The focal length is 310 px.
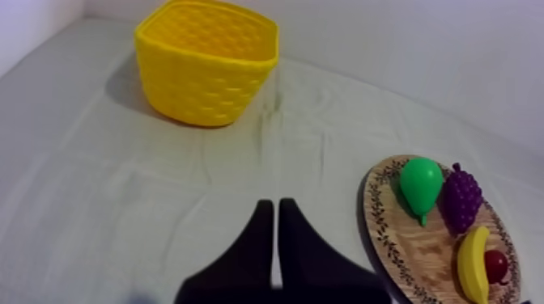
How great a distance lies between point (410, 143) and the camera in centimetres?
57.3

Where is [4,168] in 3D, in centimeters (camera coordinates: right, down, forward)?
(-32.3, 1.7, 27.6)

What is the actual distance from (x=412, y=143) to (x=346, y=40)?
0.884 ft

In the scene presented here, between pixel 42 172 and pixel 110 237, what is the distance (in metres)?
0.127

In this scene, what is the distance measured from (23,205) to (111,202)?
0.107 metres

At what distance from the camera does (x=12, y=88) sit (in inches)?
14.61

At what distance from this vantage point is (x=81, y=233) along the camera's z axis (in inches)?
10.41

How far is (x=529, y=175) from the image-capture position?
2.226 feet

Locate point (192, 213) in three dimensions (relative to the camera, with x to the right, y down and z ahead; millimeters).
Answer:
(-85, 64, 327)

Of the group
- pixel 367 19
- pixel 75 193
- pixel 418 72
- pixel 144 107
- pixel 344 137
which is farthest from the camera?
pixel 418 72

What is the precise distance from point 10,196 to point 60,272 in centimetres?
11.8

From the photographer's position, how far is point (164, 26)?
17.87 inches

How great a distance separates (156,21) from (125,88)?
11.8 centimetres

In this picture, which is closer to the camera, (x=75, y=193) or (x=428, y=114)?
(x=75, y=193)

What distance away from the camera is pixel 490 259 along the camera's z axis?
0.341 metres

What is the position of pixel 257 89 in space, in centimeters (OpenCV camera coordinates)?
(-1.9, -8.6, 41.1)

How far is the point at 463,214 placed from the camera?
0.407 metres

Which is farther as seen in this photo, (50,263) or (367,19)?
(367,19)

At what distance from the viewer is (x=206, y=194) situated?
35.3 cm

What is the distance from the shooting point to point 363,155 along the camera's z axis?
1.635ft

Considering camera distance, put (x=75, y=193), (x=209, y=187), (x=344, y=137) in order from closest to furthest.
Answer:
(x=75, y=193)
(x=209, y=187)
(x=344, y=137)

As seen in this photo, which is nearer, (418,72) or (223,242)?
(223,242)

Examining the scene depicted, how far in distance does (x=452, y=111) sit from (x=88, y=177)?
33.29 inches
